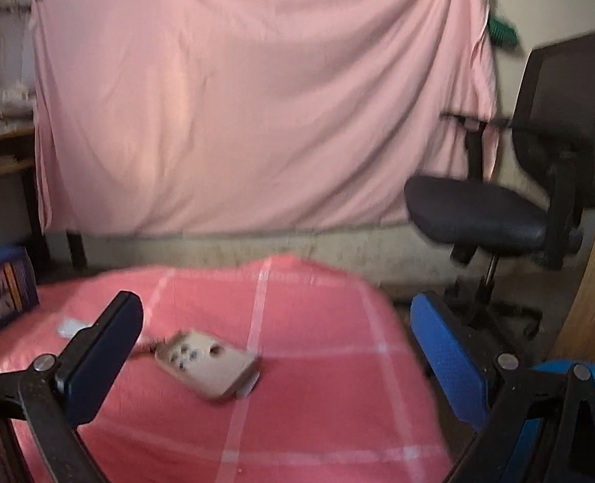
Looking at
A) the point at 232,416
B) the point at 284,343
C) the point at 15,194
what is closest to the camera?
the point at 232,416

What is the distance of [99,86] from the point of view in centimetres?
95.6

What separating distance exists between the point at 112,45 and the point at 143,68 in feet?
0.64

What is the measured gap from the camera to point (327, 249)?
4.147 ft

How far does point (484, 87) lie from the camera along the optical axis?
902 millimetres

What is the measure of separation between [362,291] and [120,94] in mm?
1175

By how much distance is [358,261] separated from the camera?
1.28 metres

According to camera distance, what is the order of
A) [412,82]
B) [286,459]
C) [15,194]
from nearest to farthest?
[286,459]
[412,82]
[15,194]

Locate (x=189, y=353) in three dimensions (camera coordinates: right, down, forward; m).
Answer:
(-0.086, 0.094, 0.236)

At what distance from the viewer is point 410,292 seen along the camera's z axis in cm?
125.0

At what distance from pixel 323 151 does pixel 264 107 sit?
0.26 m

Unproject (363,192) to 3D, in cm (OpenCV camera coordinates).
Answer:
(24.3, -17.4, 111.9)

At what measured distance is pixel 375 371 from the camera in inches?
8.61

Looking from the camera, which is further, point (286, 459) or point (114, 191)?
point (114, 191)

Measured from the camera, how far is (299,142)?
3.498 ft

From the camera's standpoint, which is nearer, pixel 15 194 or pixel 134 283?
pixel 134 283

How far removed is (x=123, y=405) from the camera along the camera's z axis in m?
0.17

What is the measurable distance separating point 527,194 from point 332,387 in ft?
4.32

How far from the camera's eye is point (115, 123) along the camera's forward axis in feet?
3.35

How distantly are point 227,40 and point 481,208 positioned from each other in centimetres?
97.6

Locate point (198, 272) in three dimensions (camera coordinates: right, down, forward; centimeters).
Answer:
(-10.9, 3.6, 33.5)

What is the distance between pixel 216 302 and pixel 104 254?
1308 mm

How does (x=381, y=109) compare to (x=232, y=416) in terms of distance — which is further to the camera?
(x=381, y=109)
